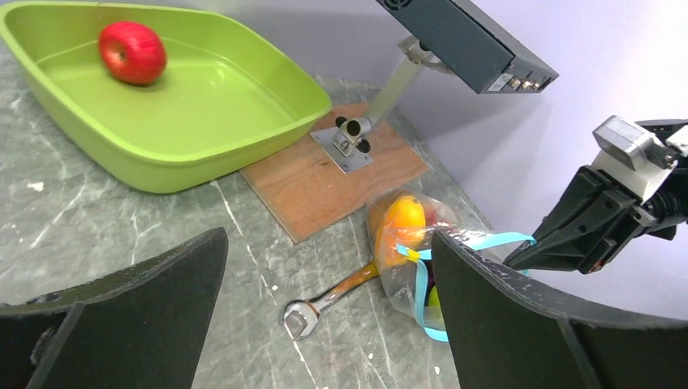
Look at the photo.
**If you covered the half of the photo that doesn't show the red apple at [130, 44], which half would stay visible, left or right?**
Left

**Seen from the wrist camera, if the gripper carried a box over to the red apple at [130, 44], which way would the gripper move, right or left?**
Left

